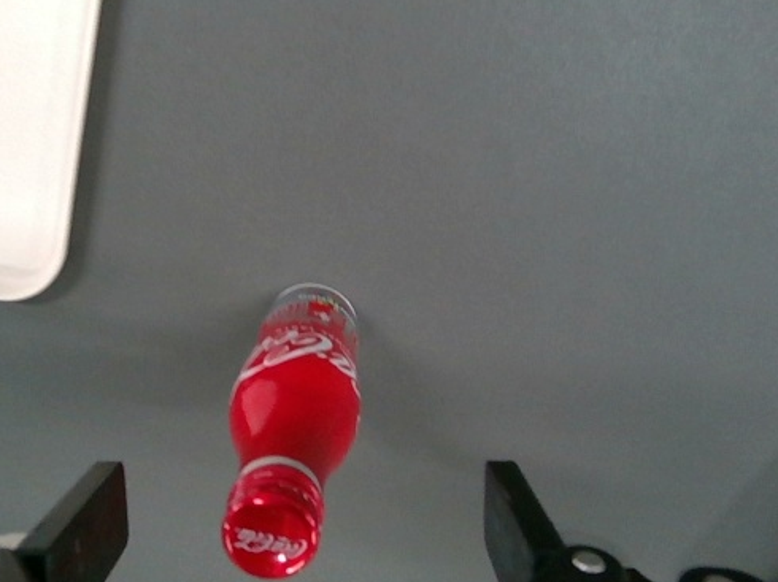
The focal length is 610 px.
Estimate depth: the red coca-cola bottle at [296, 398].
21.6 cm
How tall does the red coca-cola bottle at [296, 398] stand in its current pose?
18.8 cm
